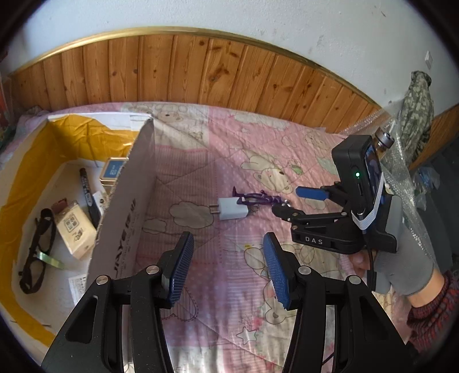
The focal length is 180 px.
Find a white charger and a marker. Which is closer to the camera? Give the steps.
White charger: at (228, 209), depth: about 26.2 cm
Marker: at (94, 215), depth: about 20.7 cm
Compare the depths: 20.7 < 26.2
Answer: marker
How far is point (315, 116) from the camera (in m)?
0.543
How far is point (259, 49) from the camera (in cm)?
35.4
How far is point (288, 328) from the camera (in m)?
0.181
